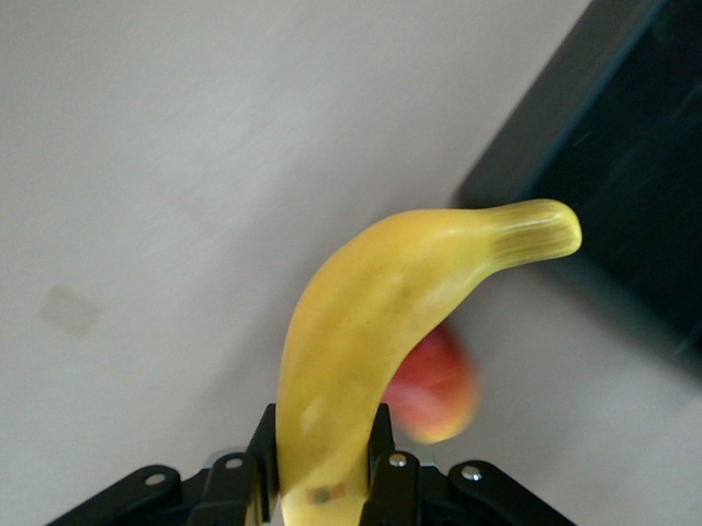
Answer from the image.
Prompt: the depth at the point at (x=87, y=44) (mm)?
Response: 236 mm

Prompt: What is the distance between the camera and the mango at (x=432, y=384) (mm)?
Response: 239 mm

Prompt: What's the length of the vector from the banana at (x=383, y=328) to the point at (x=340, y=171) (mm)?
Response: 156 mm

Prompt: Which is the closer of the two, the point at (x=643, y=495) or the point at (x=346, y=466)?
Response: the point at (x=346, y=466)

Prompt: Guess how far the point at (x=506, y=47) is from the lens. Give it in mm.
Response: 266 mm

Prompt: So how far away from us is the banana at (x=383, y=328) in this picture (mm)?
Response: 132 mm

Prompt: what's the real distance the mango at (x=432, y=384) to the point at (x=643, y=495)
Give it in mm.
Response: 245 mm

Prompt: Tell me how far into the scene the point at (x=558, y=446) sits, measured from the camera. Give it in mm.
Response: 322 mm

